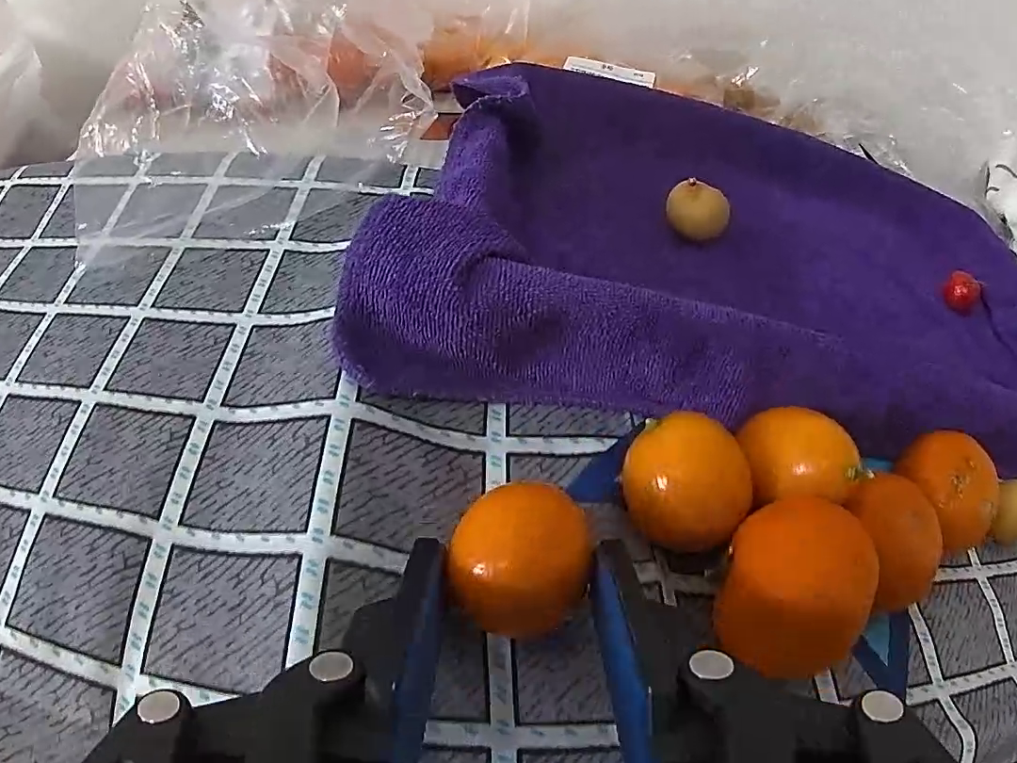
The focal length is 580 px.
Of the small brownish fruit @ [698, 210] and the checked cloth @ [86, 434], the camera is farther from the small brownish fruit.
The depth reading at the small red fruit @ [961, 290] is 24.4 centimeters.
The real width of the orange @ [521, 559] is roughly 2.8 centimeters.
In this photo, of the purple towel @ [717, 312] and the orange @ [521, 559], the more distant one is the purple towel.
